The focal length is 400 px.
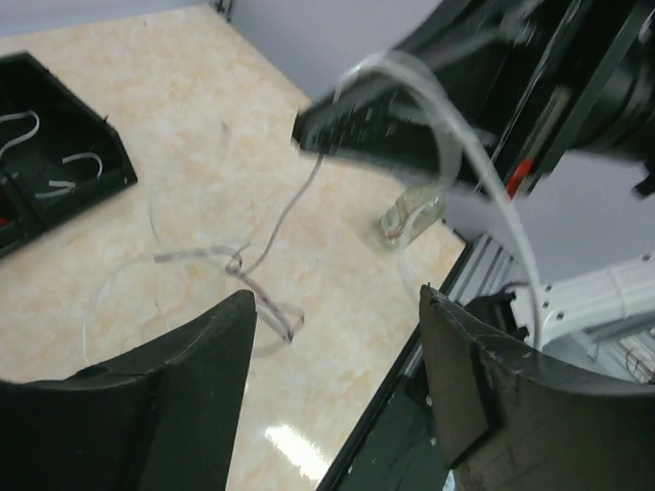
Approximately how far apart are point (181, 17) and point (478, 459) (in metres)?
0.866

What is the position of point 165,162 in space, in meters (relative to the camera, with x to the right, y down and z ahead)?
(-0.236, -0.118, 0.560)

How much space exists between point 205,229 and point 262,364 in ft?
0.636

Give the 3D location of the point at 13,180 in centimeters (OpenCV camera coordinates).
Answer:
(-30.6, -6.3, 37.9)

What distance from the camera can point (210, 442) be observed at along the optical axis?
0.098 m

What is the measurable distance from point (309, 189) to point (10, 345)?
0.432 meters

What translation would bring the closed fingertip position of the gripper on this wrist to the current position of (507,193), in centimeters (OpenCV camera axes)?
(7.3, -4.1, 2.0)

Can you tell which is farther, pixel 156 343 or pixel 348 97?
pixel 348 97

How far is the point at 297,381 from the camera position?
0.485 m

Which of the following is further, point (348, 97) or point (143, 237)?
point (143, 237)

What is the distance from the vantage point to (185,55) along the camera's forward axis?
2.270 ft

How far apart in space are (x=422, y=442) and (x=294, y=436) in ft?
0.567

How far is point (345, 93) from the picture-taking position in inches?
5.96

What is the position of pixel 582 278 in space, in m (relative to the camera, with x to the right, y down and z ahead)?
(0.288, 0.038, 0.456)

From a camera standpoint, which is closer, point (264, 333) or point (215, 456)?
point (215, 456)

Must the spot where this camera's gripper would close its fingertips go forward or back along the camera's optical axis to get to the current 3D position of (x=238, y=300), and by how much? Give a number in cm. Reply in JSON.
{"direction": "back", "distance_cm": 2.2}

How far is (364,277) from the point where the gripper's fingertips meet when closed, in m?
0.469

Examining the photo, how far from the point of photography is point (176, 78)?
0.654 meters

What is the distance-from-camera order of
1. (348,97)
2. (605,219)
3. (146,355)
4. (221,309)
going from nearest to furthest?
(146,355) < (221,309) < (348,97) < (605,219)

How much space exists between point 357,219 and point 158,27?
0.489 meters

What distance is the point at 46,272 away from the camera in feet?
1.384

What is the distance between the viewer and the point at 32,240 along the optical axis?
0.411 meters

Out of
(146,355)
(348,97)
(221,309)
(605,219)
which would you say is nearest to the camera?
(146,355)

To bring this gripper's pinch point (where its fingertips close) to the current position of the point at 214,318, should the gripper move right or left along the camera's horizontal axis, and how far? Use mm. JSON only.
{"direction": "left", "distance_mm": 33}

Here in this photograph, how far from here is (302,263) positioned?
57.6 cm

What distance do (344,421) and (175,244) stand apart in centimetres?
30.4

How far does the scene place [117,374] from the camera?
69 millimetres
